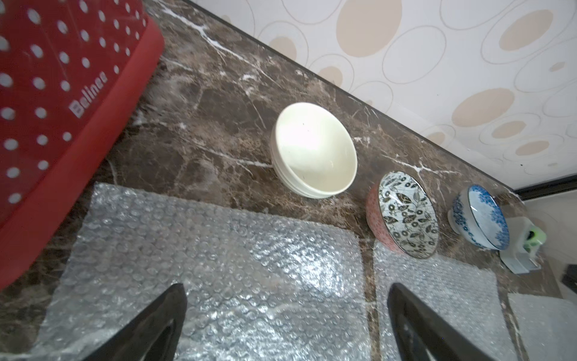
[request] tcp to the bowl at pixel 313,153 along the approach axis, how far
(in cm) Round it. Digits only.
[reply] 22
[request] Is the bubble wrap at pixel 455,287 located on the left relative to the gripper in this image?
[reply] no
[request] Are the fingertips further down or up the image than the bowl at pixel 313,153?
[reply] down
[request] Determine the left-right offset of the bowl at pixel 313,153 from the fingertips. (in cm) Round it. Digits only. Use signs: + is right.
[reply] 4
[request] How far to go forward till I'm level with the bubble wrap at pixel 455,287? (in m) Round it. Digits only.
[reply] 0.17
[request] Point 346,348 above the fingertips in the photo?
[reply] no
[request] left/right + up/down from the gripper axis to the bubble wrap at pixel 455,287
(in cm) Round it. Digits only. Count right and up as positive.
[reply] 30, -22
